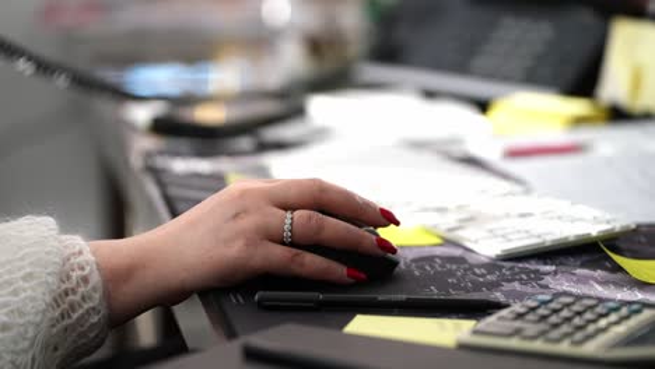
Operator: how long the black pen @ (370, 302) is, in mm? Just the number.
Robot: 142
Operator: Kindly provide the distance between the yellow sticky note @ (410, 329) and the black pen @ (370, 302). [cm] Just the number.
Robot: 4
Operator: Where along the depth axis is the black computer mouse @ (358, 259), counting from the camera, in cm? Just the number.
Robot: 77
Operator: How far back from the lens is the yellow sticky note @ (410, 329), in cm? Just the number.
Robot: 69
